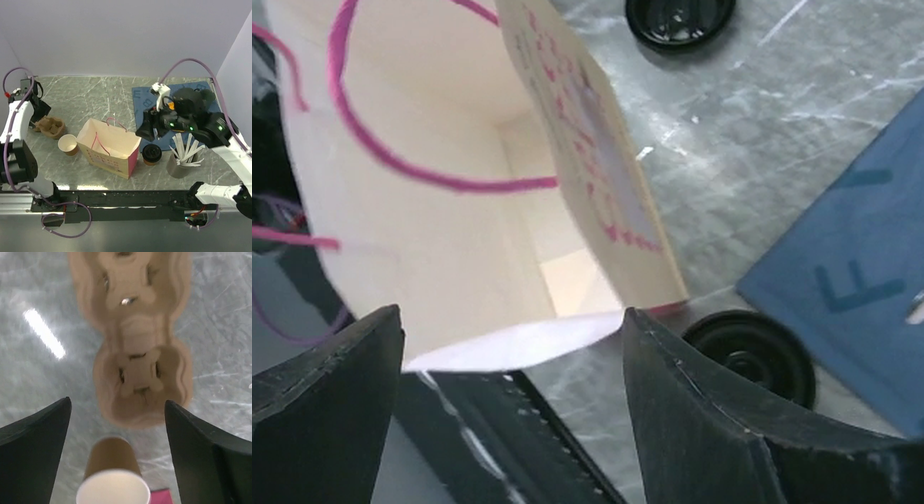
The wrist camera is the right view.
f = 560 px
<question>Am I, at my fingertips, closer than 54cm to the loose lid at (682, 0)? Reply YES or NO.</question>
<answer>YES.</answer>
